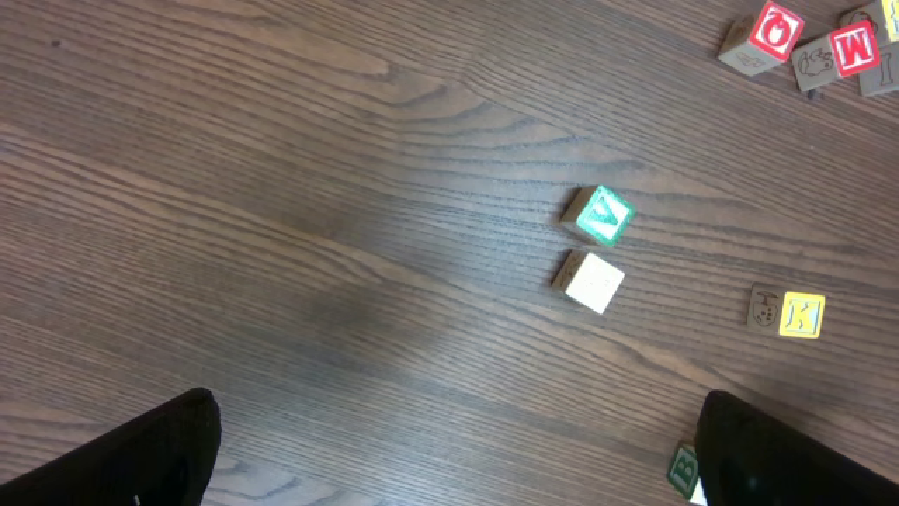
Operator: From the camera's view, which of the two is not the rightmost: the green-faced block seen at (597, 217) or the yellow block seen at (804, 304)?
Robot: the green-faced block
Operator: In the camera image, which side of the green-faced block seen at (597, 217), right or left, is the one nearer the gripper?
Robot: left
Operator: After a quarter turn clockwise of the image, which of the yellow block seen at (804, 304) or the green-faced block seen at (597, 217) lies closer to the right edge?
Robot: the green-faced block
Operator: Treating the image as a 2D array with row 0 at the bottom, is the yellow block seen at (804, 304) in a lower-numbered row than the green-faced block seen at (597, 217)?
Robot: yes
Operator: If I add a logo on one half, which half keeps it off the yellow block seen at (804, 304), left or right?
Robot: left
